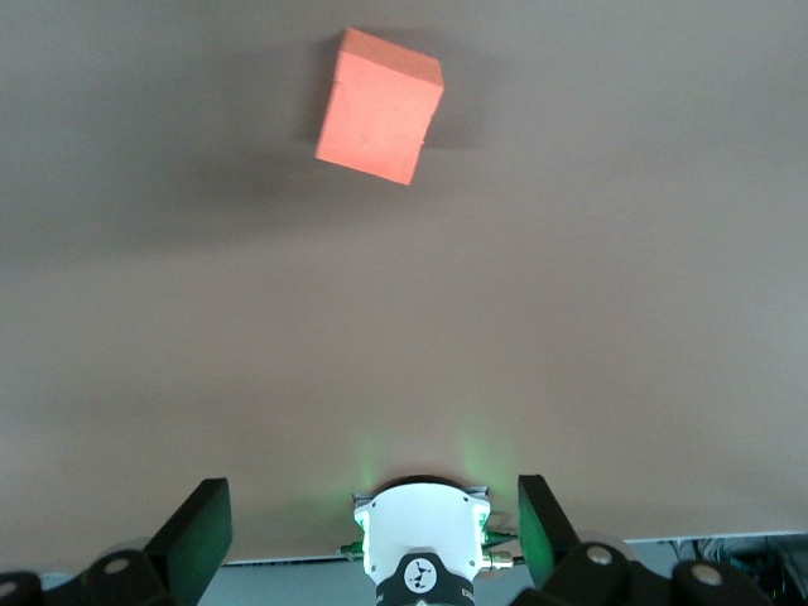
The separation between the fingertips and the orange block at pixel [376, 106] measures 204 millimeters.
